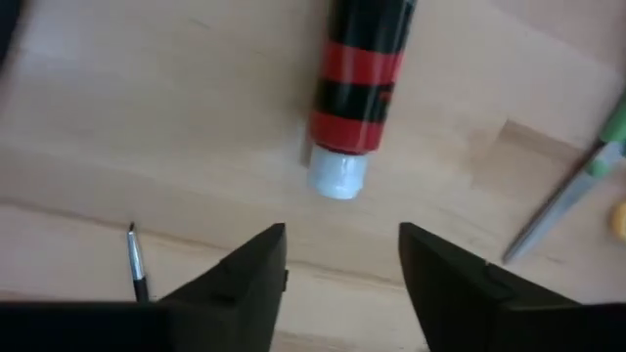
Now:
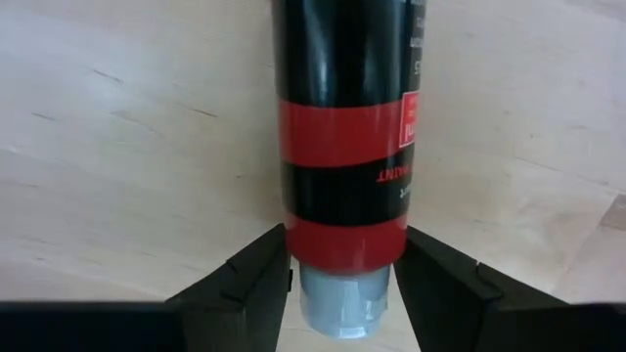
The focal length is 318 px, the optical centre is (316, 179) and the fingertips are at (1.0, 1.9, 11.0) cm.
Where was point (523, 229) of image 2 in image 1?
[454, 140]
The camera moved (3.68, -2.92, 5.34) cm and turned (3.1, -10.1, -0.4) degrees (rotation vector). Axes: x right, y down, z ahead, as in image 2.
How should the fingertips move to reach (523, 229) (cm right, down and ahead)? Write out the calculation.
Match in image 1: (454, 140)
Lens distortion: small
With the camera's turn undone = (454, 140) rotated by (-3.1, 10.1, 0.4) degrees = (526, 156)
Parallax in y = 156 - 229 = -73 px
Pixels from centre = 156 - 179 = -23 px
Depth = (focal length * move down - pixels from centre * move ahead) / parallax = (318 * (-2.92) - (-23) * 5.34) / (-73) = (-928.56 - (-122.82)) / (-73) = -805.74 / (-73) = 11.0 cm
Right of the camera = (x - centre x) * depth / focal length = (523 - 316) * 11.0 / 318 = 7.2 cm
Down from the camera = (y - centre y) * depth / focal length = (229 - 179) * 11.0 / 318 = 1.7 cm
From the fingertips = (right, down, depth) - fingertips = (7.2, 1.7, 11.0) - (1.0, 1.9, 11.0) = (6.2, -0.2, 0.0) cm
Is that point where the fingertips would close? no
